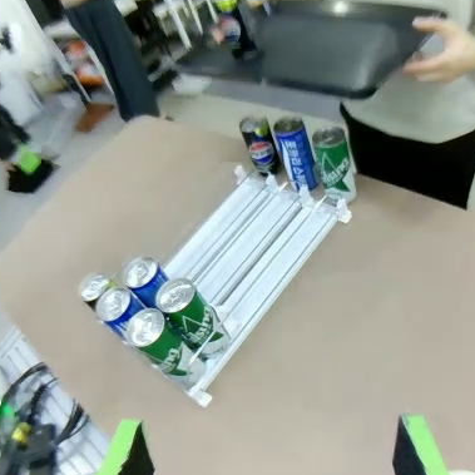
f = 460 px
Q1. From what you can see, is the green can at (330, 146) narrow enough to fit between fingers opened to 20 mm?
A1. no

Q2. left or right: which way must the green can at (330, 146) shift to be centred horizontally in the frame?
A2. left

